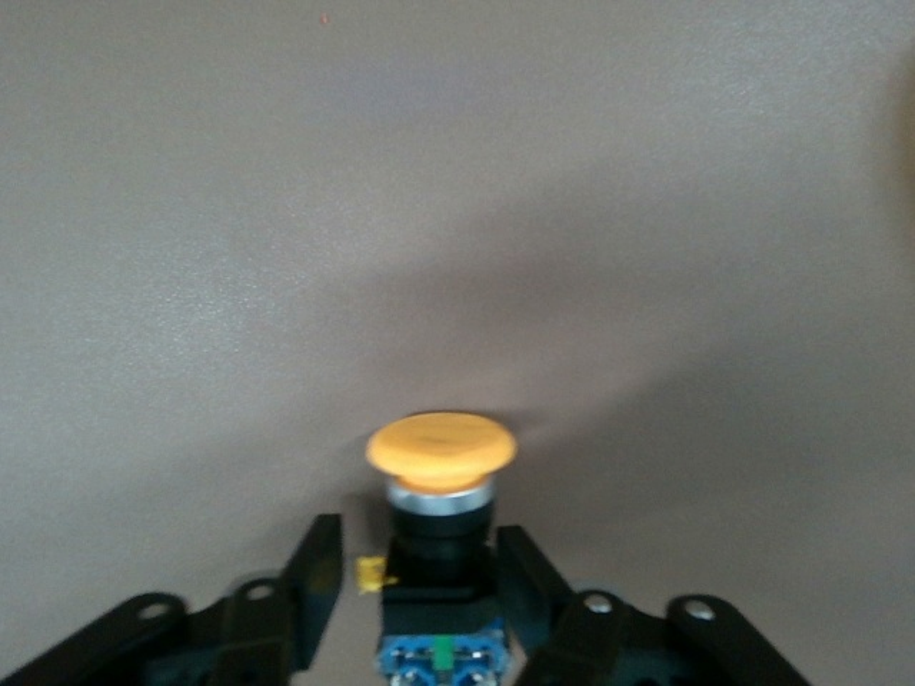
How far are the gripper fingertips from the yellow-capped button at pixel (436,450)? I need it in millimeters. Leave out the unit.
36

